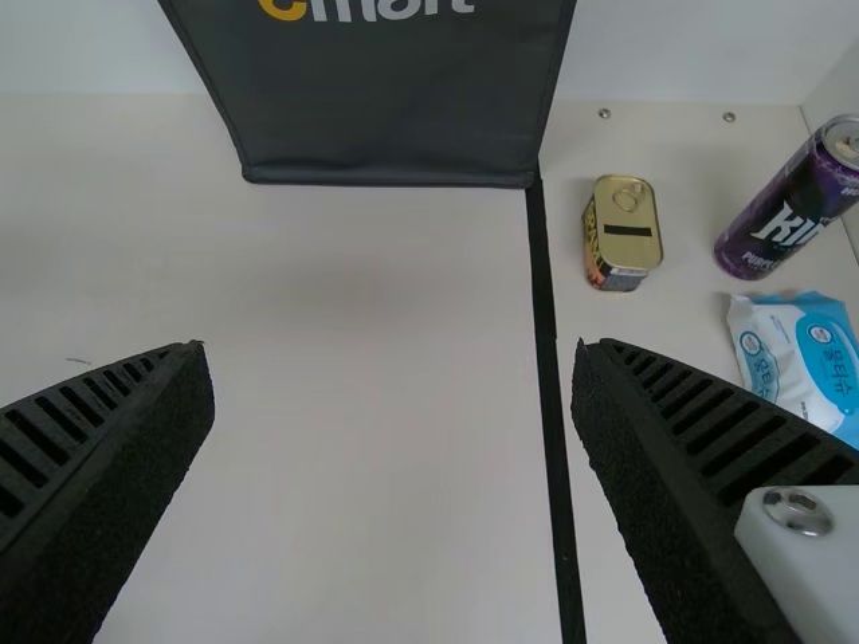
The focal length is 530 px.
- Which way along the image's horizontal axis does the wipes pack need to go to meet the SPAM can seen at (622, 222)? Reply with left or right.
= left
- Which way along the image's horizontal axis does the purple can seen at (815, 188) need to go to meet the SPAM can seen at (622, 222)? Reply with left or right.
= left
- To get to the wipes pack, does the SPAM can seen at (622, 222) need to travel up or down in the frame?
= down
